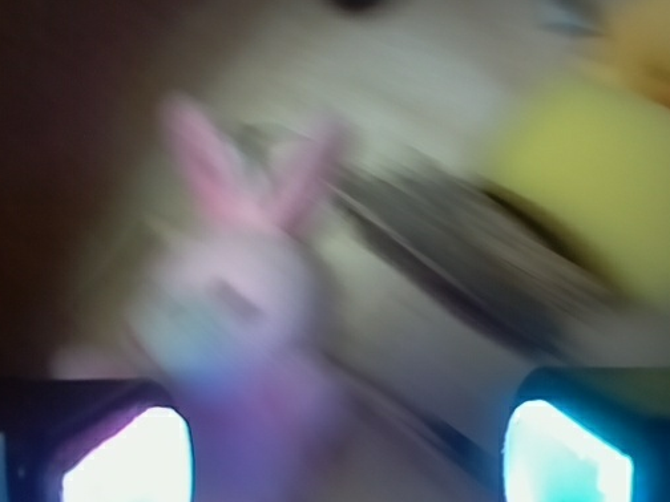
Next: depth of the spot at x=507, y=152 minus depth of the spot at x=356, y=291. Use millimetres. -23 mm
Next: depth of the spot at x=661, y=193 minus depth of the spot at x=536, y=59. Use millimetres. -25 mm
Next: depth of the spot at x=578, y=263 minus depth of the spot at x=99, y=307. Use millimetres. -23 mm
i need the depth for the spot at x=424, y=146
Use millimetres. 107 mm
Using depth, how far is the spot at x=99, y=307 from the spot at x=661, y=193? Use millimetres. 132 mm
